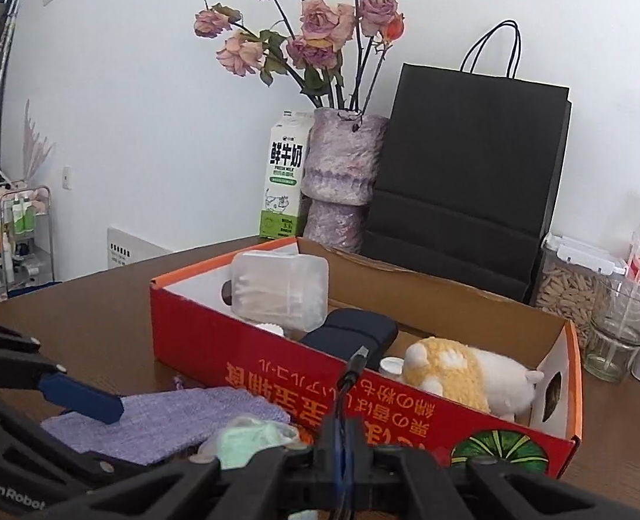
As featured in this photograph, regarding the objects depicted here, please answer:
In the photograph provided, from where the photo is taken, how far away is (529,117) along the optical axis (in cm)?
49.5

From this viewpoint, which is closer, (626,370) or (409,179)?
(626,370)

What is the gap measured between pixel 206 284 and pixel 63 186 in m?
1.51

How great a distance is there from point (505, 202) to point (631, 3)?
0.42m

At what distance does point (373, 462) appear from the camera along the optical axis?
0.09 metres

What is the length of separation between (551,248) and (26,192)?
1.81 metres

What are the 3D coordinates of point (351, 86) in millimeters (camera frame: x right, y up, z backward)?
(48, 286, -675)

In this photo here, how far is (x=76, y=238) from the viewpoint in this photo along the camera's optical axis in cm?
150.7

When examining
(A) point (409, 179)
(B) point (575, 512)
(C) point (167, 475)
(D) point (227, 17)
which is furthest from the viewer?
(D) point (227, 17)

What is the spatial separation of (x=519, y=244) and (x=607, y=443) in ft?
0.94

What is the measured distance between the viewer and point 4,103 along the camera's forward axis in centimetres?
200.6

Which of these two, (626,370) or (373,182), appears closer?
(626,370)

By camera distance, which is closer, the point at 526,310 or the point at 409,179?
the point at 526,310

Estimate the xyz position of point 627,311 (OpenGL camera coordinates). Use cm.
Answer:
(36.2, -4.8, -41.9)

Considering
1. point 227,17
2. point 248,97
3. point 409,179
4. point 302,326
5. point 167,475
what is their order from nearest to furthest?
point 167,475 → point 302,326 → point 409,179 → point 227,17 → point 248,97

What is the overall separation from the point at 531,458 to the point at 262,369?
0.608ft

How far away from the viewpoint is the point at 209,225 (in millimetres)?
1038

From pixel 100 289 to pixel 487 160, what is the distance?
0.52 m

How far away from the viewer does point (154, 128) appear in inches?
44.18

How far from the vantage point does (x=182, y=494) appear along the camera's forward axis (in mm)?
66

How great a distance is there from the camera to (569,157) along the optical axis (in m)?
0.57

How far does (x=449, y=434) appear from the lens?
0.762 feet

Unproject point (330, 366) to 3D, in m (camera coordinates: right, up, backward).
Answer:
(0.006, -0.065, -0.261)
